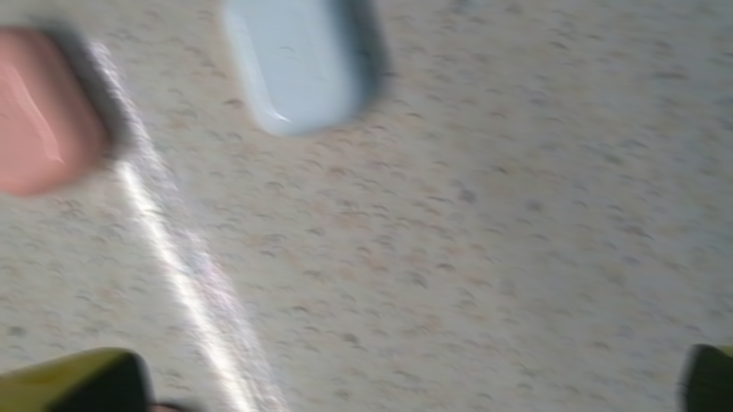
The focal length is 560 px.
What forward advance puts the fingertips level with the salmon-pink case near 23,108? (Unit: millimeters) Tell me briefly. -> 115 millimetres in the pointing direction.
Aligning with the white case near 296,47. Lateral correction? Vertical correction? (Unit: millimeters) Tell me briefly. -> Shift 40 millimetres left and 25 millimetres up.
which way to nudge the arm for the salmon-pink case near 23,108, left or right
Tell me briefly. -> Going by the photo, left.
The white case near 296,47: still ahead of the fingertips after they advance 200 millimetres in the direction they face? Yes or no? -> No.
